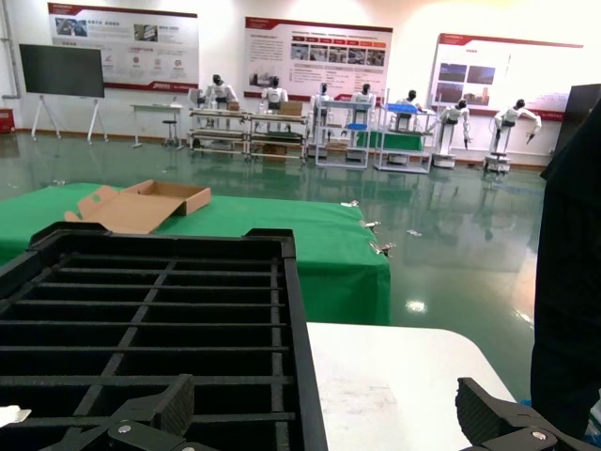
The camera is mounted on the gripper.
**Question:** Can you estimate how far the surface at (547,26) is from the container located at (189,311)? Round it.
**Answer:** 948 cm

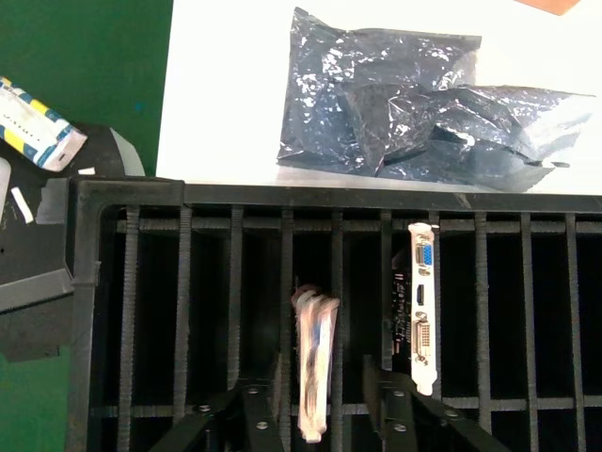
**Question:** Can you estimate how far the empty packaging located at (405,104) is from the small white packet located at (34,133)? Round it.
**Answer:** 79 cm

